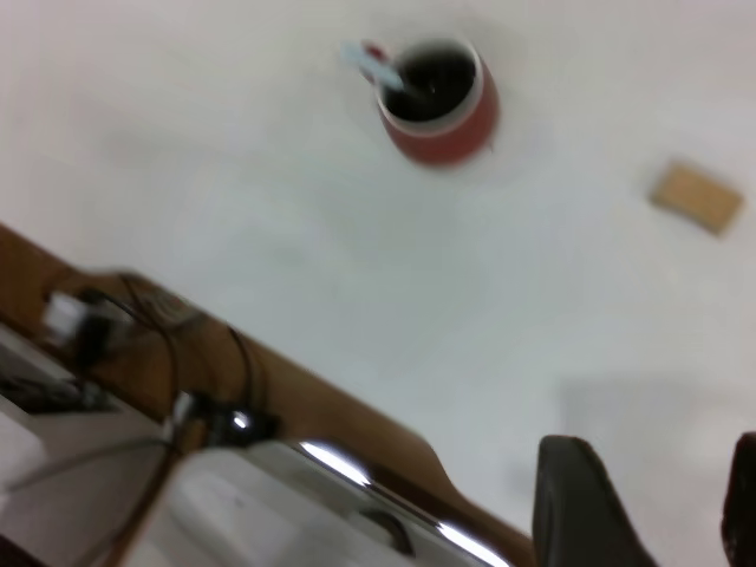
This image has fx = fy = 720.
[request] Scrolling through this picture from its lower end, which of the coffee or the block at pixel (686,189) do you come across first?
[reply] the block
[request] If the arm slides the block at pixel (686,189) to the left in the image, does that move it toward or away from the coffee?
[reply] toward
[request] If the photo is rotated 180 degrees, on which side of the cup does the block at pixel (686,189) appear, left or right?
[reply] left
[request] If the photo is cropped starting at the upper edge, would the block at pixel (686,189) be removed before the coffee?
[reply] no
